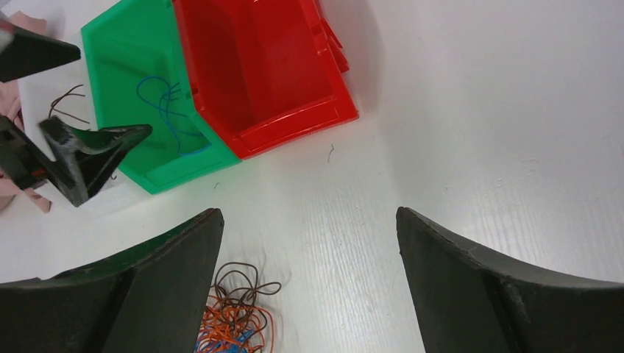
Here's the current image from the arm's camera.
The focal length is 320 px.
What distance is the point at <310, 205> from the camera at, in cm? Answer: 31
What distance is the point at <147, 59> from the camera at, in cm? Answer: 38
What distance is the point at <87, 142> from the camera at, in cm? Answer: 20
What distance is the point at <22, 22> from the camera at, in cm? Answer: 43
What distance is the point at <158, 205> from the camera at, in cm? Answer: 38
